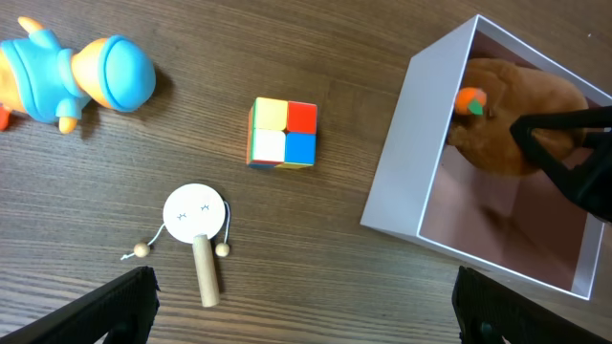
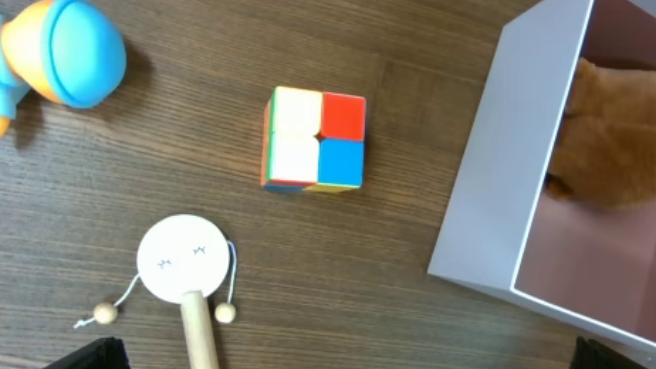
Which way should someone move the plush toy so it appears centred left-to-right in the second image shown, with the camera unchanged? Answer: left
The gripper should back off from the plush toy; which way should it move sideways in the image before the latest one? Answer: left
